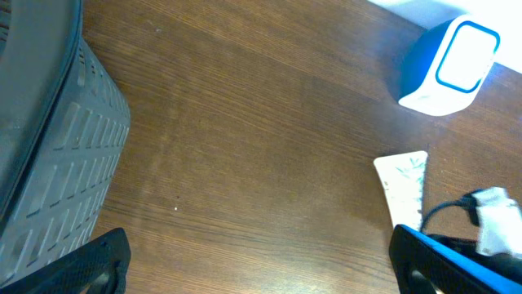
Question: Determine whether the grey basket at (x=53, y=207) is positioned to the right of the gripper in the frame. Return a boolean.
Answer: False

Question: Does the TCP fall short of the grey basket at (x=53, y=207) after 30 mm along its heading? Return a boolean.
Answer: True

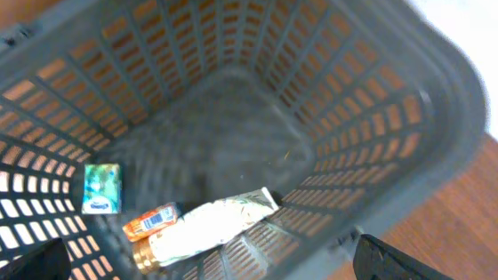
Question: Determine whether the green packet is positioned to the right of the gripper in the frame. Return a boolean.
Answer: False

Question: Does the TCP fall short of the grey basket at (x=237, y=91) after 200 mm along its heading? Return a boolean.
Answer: True

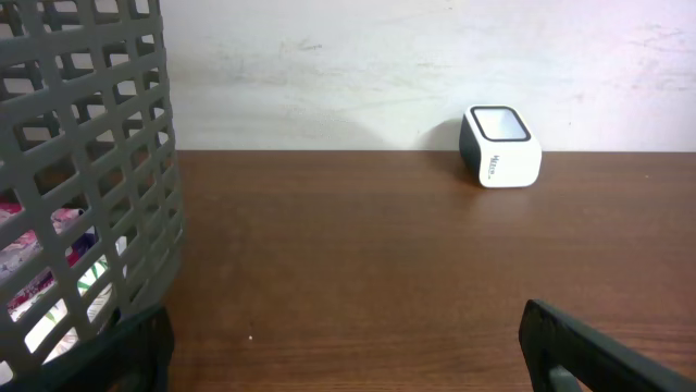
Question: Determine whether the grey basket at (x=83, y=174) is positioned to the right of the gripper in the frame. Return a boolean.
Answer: False

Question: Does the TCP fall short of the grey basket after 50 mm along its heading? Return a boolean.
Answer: True

